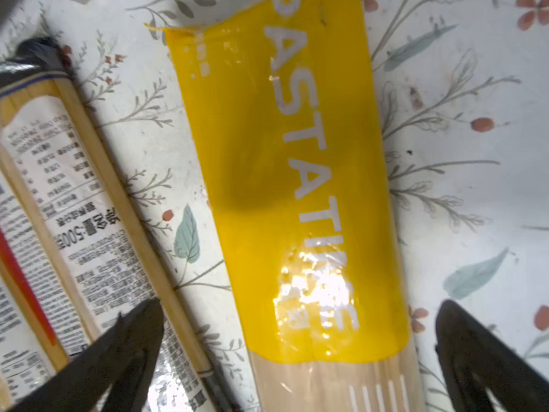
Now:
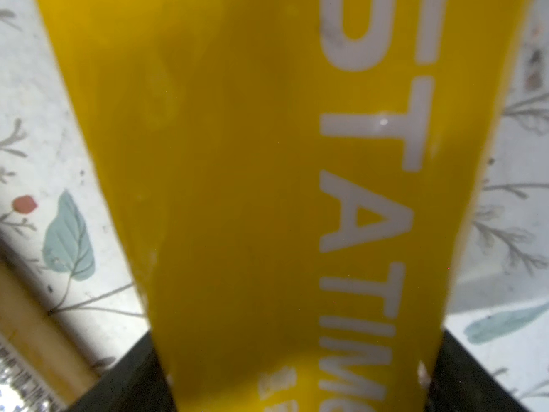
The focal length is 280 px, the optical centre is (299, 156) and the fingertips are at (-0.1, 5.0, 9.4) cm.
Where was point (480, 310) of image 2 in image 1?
[448, 267]
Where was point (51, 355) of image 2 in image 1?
[177, 313]
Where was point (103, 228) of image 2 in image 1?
[204, 225]
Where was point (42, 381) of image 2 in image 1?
[177, 336]
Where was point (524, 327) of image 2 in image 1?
[491, 280]
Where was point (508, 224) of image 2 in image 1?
[440, 194]
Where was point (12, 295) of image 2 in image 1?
[159, 271]
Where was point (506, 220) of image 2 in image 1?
[436, 190]
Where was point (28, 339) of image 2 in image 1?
[166, 298]
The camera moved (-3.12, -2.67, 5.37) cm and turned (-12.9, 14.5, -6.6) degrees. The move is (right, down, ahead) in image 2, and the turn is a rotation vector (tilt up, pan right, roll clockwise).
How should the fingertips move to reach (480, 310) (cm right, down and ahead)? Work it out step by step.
In image 1: (448, 267)
Lens distortion: small
With the camera's turn undone = (448, 267) rotated by (12.9, -14.5, 6.6) degrees = (352, 203)
Parallax in x = 352 - 480 = -128 px
Pixels from centre = 352 - 299 = 53 px
Depth = (focal length × move right - pixels from centre × move ahead) / parallax = (280 × (-3.12) - 53 × 5.37) / (-128) = (-873.6 - 284.61) / (-128) = -1158.21 / (-128) = 9.0 cm
Right of the camera ≈ 5.9 cm
Down from the camera ≈ 4.7 cm
Offset = (right, down, depth) - fingertips = (5.9, 4.7, 9.0) - (-0.1, 5.0, 9.4) = (6.0, -0.3, -0.4) cm
If I closed now, would that point be between the fingertips? no
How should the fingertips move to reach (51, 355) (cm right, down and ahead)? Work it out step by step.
In image 1: (177, 313)
Lens distortion: small
With the camera's turn undone = (177, 313) rotated by (12.9, -14.5, 6.6) degrees = (82, 236)
Parallax in y = 236 - 355 = -119 px
Pixels from centre = 236 - 156 = 80 px
Depth = (focal length × move down - pixels from centre × move ahead) / parallax = (280 × (-2.67) - 80 × 5.37) / (-119) = (-747.6 - 429.6) / (-119) = -1177.2 / (-119) = 9.9 cm
Right of the camera ≈ -8.8 cm
Down from the camera ≈ 6.7 cm
Offset = (right, down, depth) - fingertips = (-8.8, 6.7, 9.9) - (-0.1, 5.0, 9.4) = (-8.7, 1.7, 0.5) cm
If I closed now, would that point be between the fingertips? no
